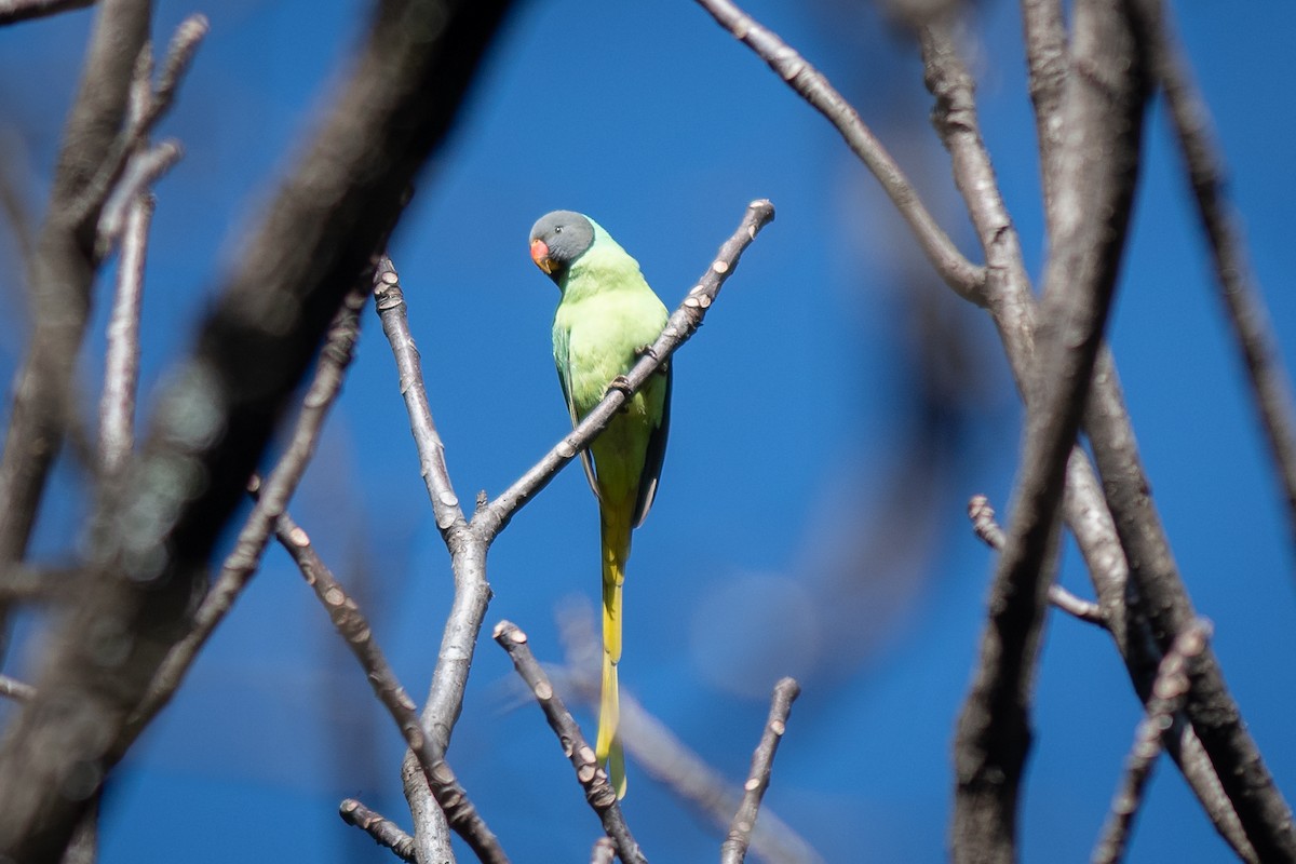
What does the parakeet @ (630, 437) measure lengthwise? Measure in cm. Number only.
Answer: 35.0
